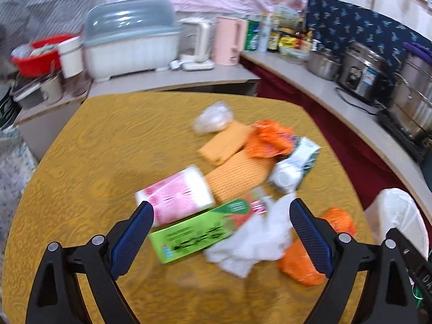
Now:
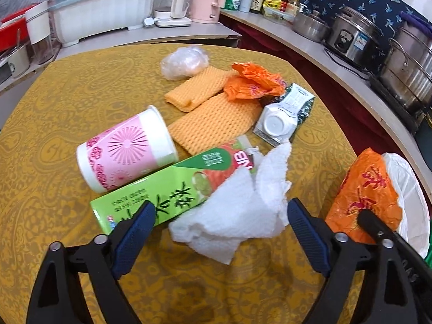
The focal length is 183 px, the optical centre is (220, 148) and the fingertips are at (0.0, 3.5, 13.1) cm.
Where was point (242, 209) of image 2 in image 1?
[257, 240]
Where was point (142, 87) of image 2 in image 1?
[178, 139]
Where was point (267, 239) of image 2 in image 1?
[276, 262]
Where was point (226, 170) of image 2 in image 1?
[246, 214]
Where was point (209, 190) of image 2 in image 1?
[234, 228]
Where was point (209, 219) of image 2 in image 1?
[234, 247]
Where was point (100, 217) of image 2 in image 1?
[156, 245]
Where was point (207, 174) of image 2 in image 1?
[233, 217]
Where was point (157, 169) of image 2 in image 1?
[198, 213]
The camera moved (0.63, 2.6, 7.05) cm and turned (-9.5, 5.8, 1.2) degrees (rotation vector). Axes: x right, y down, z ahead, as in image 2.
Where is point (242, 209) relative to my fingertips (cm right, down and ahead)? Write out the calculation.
Match in image 1: (257, 240)
Lens distortion: too large to triangulate
Depth ≈ 13.1 cm
Right of the camera ≈ 1.7 cm
Down from the camera ≈ 4.6 cm
Offset = (right, down, depth) − fingertips = (1.7, 4.6, 13.1) − (0.0, 3.5, 13.1) = (1.7, 1.1, 0.0) cm
Is that point where the fingertips would close? maybe
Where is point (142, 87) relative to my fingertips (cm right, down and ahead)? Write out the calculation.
Match in image 1: (178, 139)
Lens distortion: too large to triangulate
Depth ≈ 26.4 cm
Right of the camera ≈ -12.4 cm
Down from the camera ≈ -9.8 cm
Offset = (right, down, depth) − fingertips = (-12.4, -9.8, 26.4) − (0.0, 3.5, 13.1) = (-12.4, -13.3, 13.3) cm
Is that point where the fingertips would close? no
